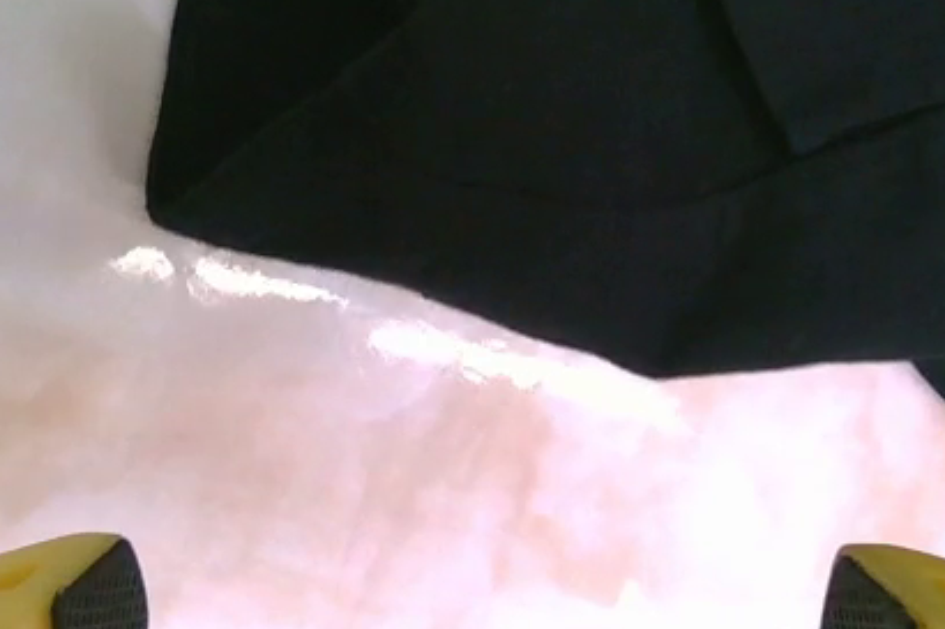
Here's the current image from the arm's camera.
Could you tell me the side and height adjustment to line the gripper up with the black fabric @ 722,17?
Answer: You'd go 4.7 centimetres right and 3.6 centimetres up.
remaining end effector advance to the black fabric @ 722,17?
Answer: I'd say 11.1 centimetres.
